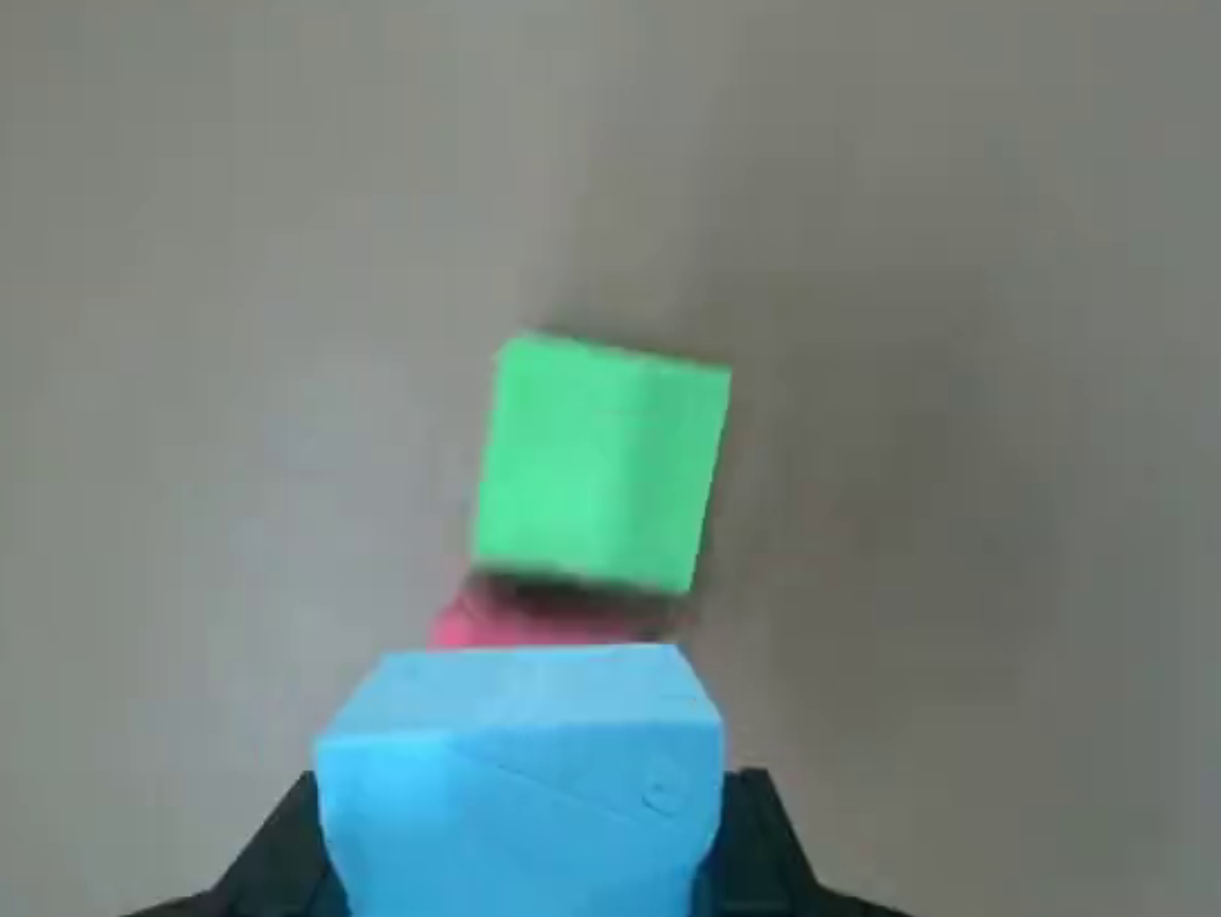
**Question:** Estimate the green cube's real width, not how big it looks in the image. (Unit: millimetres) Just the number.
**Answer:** 61

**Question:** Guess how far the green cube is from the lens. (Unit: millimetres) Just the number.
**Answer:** 235

